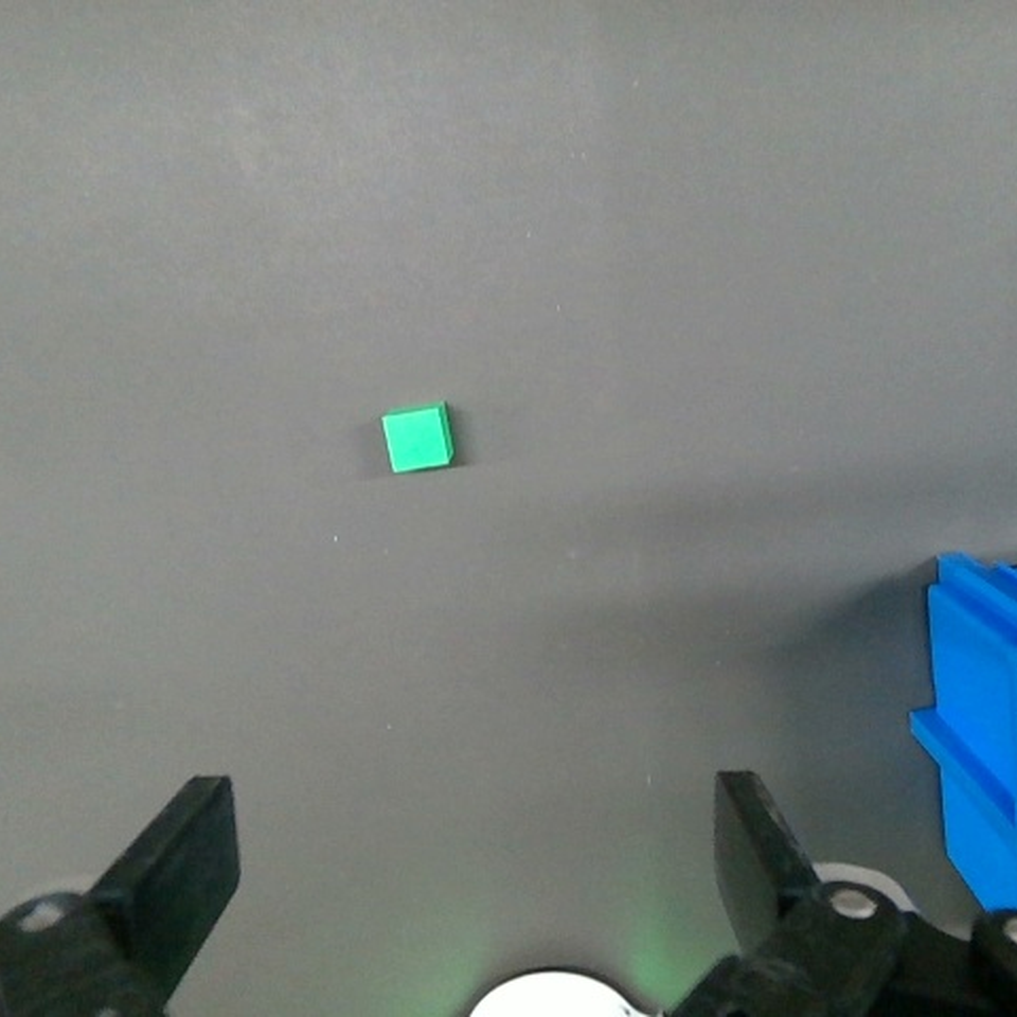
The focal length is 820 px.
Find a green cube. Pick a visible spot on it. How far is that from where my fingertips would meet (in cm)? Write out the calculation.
Where the fingertips would meet: at (478, 828), depth ≈ 16.4 cm
Green cube: at (418, 429), depth ≈ 52.0 cm
Ahead = object depth − fingertip depth = 52.0 − 16.4 = 35.6 cm
Right of the fingertips ≈ -6.0 cm
Down from the fingertips ≈ -11.8 cm
Distance = √(ahead² + right² + down²) = √(35.6² + (-6.0)² + (-11.8)²) = 38.0 cm
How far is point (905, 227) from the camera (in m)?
0.498
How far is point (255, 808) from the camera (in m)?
0.618
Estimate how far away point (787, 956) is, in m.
0.093
